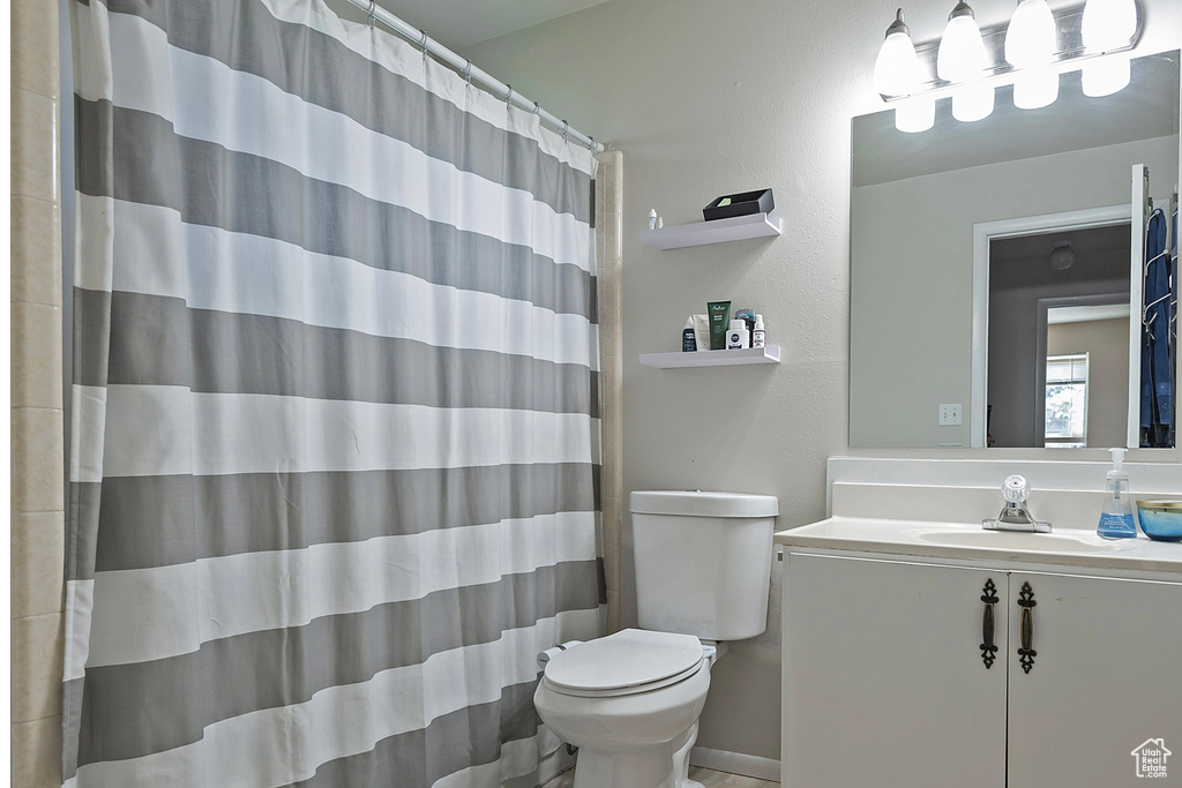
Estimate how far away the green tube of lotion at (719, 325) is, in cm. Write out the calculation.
Edge pixels: (719, 301), (722, 349)
Real size ≈ 14.5 cm
Size in pixels = √((722 - 719)² + (349 - 301)²) = 48 px
Focal length ≈ 780 px
Depth = focal length × real size / size in pixels = 780 × 14.5 / 48 = 235.6 cm
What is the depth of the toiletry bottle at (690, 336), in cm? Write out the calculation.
Edge pixels: (689, 315), (689, 352)
Real size ≈ 11.0 cm
Size in pixels = 352 - 315 = 37 px
Depth = focal length × real size / size in pixels = 780 × 11.0 / 37 = 231.9 cm
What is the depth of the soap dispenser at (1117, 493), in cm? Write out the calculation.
Edge pixels: (1117, 448), (1117, 538)
Real size ≈ 20.2 cm
Size in pixels = 538 - 448 = 90 px
Depth = focal length × real size / size in pixels = 780 × 20.2 / 90 = 175.1 cm
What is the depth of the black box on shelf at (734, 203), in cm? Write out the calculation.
Edge pixels: (703, 211), (773, 199)
Real size ≈ 20.9 cm
Size in pixels = √((773 - 703)² + (211 - 199)²) = 71 px
Depth = focal length × real size / size in pixels = 780 × 20.9 / 71 = 229.6 cm
